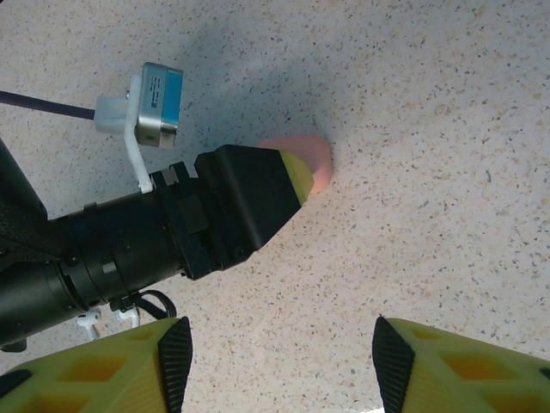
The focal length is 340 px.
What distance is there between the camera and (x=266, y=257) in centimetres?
28.3

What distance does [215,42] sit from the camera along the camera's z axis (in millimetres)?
309

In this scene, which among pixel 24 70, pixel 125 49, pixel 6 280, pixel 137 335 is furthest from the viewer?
pixel 24 70

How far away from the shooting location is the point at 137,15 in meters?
0.347

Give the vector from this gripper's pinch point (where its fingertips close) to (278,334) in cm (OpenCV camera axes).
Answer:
(0.1, 6.8, 18.3)

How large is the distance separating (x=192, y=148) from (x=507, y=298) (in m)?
0.274

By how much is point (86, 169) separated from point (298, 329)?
0.942 ft

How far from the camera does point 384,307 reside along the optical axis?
9.63 inches

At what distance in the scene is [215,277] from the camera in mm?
302

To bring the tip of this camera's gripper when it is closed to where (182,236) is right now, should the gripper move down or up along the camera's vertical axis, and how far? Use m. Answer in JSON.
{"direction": "up", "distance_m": 0.022}

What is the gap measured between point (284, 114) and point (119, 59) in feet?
0.678

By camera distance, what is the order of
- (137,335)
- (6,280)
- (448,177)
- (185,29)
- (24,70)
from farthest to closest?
1. (24,70)
2. (185,29)
3. (448,177)
4. (6,280)
5. (137,335)

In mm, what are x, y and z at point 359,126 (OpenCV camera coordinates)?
(63, -63, 256)

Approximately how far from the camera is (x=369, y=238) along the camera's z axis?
0.251m

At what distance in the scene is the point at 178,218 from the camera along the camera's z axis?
166 millimetres

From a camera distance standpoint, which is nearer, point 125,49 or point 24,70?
point 125,49

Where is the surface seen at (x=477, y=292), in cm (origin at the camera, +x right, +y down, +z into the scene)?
(13.4, 5.5, 22.2)

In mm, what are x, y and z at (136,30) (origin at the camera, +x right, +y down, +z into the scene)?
(-146, -187, 347)

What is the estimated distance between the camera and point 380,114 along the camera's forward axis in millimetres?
250

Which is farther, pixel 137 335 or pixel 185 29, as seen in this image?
pixel 185 29

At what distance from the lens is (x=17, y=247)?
13.9 cm

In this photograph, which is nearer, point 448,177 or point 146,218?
point 146,218

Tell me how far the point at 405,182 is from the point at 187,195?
15.6cm

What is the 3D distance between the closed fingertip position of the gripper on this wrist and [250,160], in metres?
0.103

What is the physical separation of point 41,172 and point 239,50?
0.939 feet

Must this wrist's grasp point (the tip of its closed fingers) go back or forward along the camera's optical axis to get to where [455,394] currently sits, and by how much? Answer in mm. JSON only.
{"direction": "back", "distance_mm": 38}

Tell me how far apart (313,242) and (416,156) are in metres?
0.099
